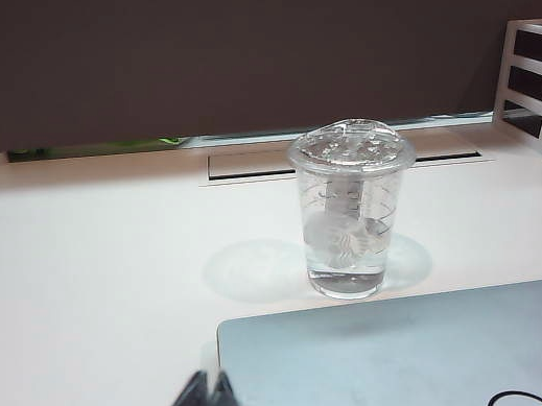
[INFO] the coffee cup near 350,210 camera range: 34.3 centimeters.
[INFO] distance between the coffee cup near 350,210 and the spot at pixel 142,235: 24.6 centimeters.
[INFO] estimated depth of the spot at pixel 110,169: 66.7 centimeters.
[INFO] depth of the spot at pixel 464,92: 74.3 centimeters.
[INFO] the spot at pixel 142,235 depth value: 49.4 centimeters.
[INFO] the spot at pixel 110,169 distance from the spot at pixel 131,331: 36.0 centimeters.
